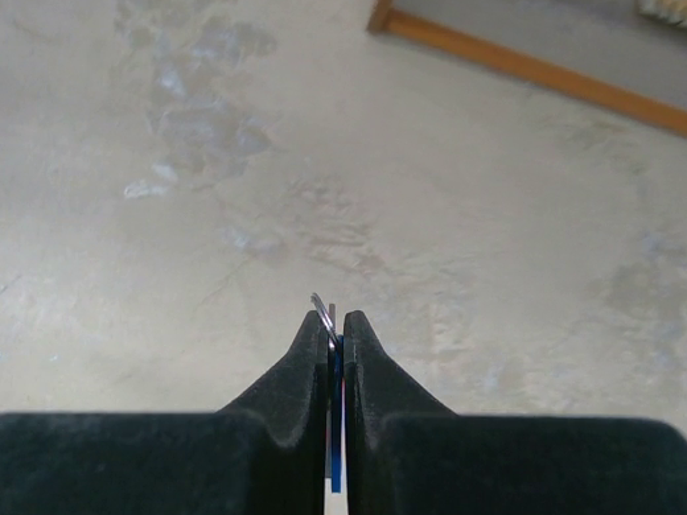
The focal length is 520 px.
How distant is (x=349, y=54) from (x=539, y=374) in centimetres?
30.1

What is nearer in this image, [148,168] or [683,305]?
[148,168]

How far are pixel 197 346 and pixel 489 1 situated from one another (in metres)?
0.382

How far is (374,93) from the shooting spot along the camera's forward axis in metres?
0.427

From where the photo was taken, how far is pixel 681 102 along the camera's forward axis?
46.9cm

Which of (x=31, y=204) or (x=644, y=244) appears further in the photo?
(x=644, y=244)

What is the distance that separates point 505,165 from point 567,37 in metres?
0.140

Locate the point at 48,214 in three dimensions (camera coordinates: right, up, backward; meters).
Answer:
(-0.215, 0.031, -0.374)

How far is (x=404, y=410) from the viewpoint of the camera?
3.14 inches

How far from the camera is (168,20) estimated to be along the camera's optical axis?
41.2cm

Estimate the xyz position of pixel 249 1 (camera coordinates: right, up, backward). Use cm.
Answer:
(-7.7, 20.9, -42.5)

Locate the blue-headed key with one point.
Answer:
(334, 445)

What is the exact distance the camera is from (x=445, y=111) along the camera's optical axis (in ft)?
1.422

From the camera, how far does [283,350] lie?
383mm

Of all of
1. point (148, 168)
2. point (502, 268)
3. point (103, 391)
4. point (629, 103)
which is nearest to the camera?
point (103, 391)

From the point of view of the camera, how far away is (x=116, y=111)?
39.4 centimetres

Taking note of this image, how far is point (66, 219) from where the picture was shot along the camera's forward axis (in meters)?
0.376

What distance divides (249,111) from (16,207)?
0.184 meters
